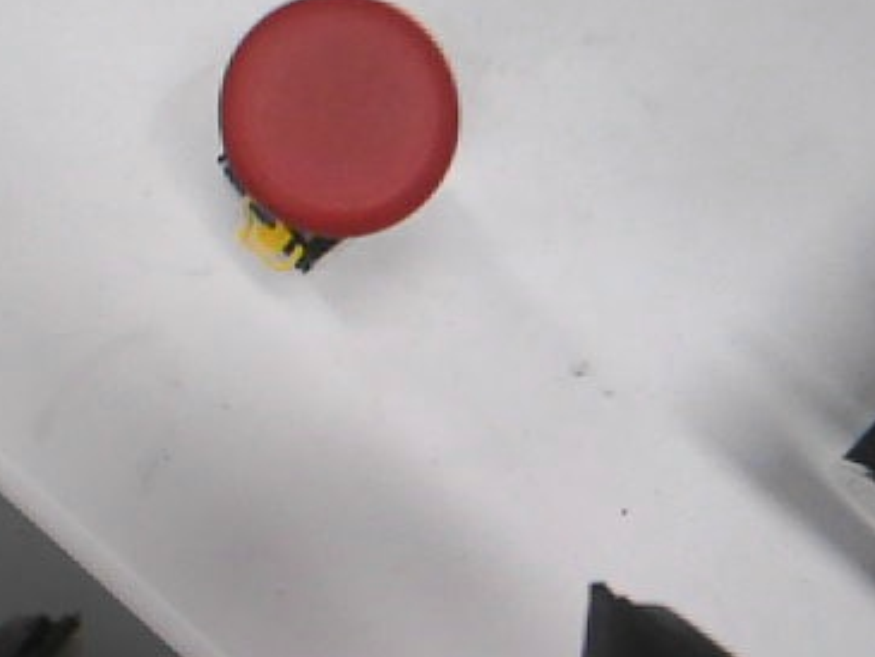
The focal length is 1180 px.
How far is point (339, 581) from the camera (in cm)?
26.6
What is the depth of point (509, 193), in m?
0.26
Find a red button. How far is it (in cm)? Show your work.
Pixel: (336, 85)
Edges: (221, 115), (456, 115)
Span in the image = 456 - 221 = 235 px
Actual span ~ 3.8 cm
Depth = focal length * actual span / span in the image = 1180 * 3.8 / 235 = 19.1 cm
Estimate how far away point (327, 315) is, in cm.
26.3
